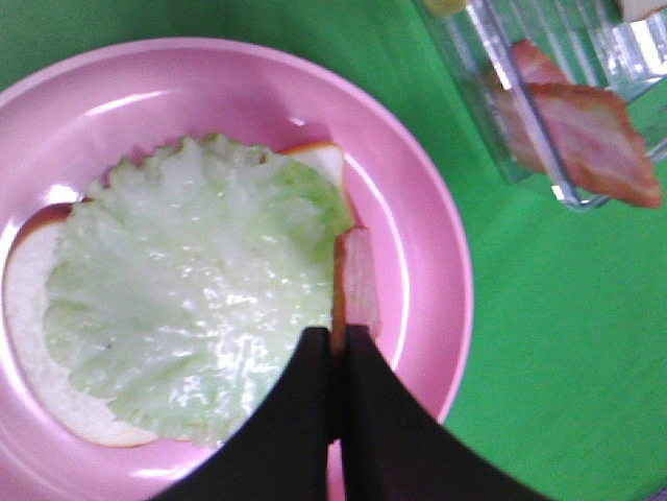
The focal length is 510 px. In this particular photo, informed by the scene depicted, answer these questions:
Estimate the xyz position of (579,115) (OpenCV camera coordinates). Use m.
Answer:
(0.083, -0.037, 0.173)

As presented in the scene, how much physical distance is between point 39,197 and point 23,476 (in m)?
0.10

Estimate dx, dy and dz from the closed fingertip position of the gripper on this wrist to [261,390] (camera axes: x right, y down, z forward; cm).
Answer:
(-2.8, 3.3, 8.3)

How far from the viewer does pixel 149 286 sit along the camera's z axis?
0.18 metres

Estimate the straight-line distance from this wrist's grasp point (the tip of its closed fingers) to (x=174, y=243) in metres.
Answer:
0.09

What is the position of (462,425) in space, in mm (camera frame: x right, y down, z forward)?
(67, 101, 265)

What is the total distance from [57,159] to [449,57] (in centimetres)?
16.8

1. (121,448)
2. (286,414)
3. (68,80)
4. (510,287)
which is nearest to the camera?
(286,414)

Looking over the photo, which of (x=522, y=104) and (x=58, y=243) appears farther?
(x=522, y=104)

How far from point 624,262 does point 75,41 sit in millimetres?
284

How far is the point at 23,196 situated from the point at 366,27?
15.0cm

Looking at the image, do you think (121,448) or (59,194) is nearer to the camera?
(59,194)

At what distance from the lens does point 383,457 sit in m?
0.07

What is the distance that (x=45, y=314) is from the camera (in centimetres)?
17.7

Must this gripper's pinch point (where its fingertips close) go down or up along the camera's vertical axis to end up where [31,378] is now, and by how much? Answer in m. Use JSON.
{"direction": "down", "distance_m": 0.021}

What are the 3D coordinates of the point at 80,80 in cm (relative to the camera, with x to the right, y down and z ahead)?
(-8.2, -4.8, 16.9)

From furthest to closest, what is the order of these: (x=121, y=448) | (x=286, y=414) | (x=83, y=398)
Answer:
(x=121, y=448) > (x=83, y=398) > (x=286, y=414)

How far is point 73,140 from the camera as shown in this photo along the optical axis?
0.18 metres

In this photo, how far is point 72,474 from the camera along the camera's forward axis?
200 millimetres

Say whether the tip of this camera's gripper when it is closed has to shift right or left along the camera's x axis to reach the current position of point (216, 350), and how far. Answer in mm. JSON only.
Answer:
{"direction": "left", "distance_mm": 43}

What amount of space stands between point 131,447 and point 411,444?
164 mm

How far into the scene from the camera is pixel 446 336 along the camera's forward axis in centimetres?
22.5

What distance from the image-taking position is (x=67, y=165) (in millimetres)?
185

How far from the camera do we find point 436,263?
224 millimetres

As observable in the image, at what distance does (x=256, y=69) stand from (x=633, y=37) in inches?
7.96

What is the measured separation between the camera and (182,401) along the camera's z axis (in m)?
0.19
